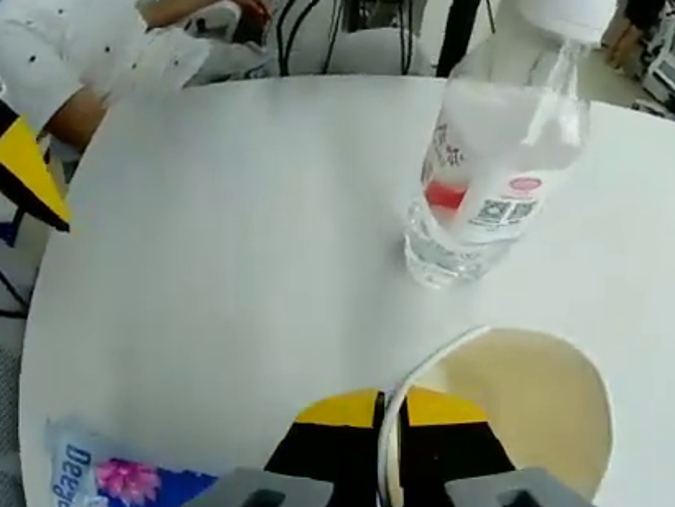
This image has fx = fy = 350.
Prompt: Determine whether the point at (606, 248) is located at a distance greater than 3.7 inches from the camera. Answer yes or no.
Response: Yes

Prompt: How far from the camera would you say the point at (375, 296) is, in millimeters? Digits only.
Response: 198

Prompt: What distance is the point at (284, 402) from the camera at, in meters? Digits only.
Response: 0.166

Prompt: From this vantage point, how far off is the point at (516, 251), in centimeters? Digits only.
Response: 21.4

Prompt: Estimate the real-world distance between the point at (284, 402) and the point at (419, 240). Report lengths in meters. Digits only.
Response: 0.110

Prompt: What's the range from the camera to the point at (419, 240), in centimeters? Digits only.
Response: 17.5

